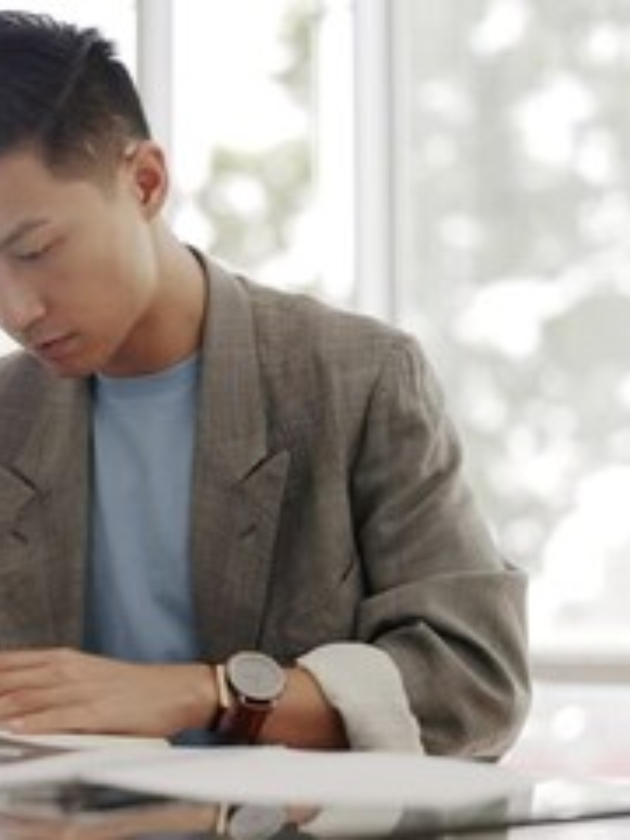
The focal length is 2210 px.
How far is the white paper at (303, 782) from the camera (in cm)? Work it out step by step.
Edges: (86, 771), (522, 785)
Physical span ≈ 21.2 cm
Span in the image = √((522 - 86)² + (785 - 771)²) = 436 px
Depth = focal length · physical span / span in the image = 2210 · 21.2 / 436 = 107.5 cm
